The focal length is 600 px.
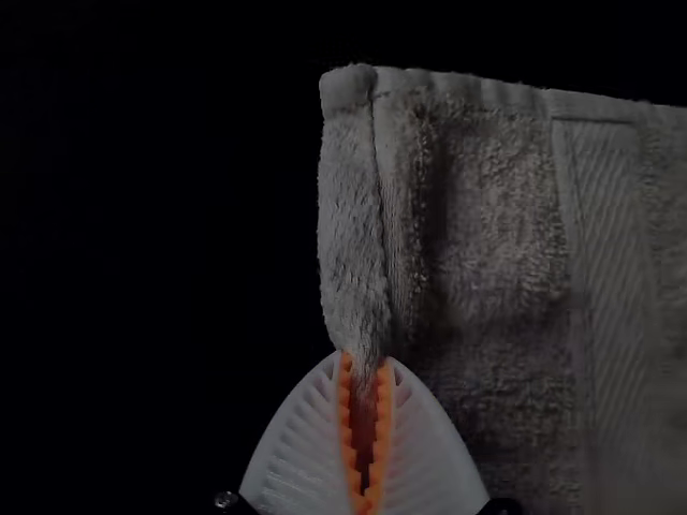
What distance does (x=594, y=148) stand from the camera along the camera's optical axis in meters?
0.149

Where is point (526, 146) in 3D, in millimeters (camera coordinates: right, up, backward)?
(41, 32, -149)

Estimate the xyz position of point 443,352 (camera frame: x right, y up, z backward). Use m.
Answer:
(0.017, -0.020, -0.138)

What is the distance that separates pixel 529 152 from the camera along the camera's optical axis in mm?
149

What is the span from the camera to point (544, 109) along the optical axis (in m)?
0.151

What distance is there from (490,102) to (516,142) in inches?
0.51

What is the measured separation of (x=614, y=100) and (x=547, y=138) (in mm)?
29

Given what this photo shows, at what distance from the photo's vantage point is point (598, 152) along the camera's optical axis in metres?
0.149

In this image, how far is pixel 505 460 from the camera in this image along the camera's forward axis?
0.135 m

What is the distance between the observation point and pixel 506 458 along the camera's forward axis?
0.135 metres

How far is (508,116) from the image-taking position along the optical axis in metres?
0.150

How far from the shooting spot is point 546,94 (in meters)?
0.153

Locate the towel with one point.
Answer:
[482,216]
